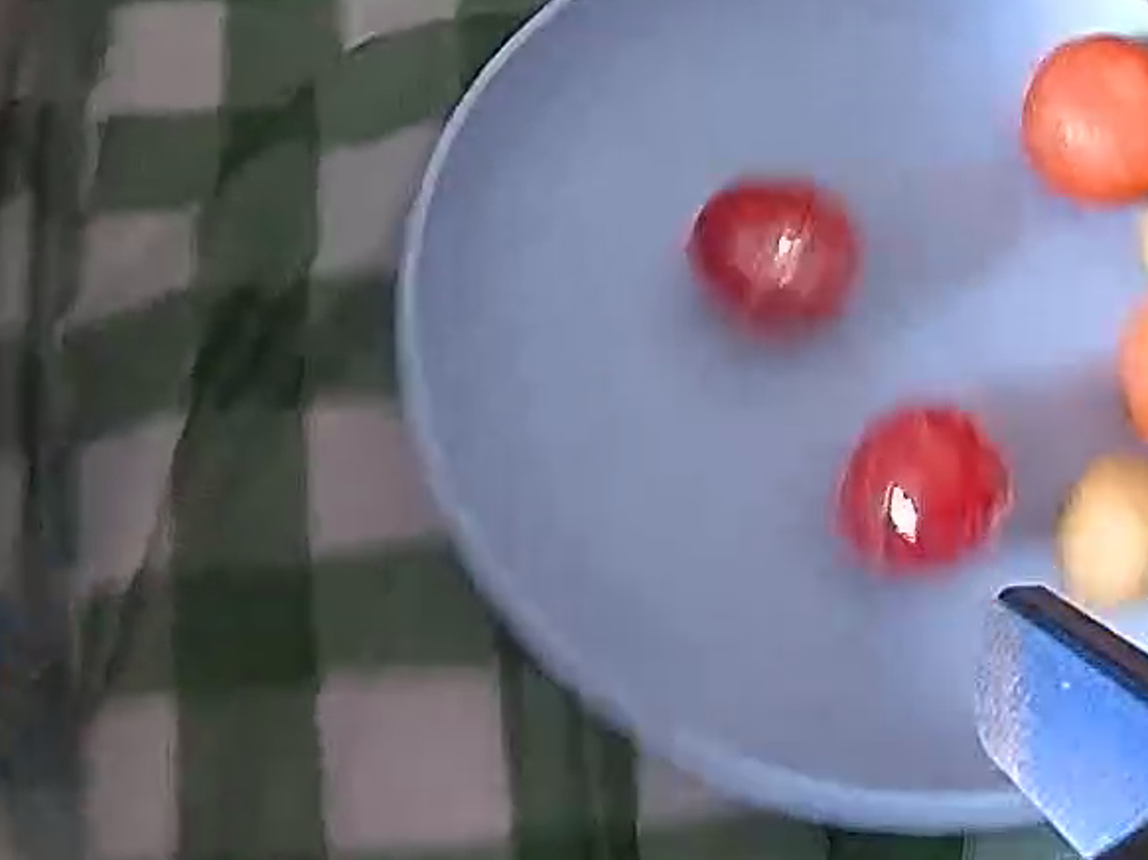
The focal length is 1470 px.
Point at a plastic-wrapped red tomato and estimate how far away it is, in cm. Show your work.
Pixel: (772, 249)
Opposite edges: (689, 256), (859, 256)
Span in the image = 859 - 689 = 170 px
True span ≈ 3.4 cm
Distance = focal length · true span / span in the image = 1470 · 3.4 / 170 = 29.4 cm
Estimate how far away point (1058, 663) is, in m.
0.118
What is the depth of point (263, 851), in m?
0.244
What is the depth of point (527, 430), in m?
0.269
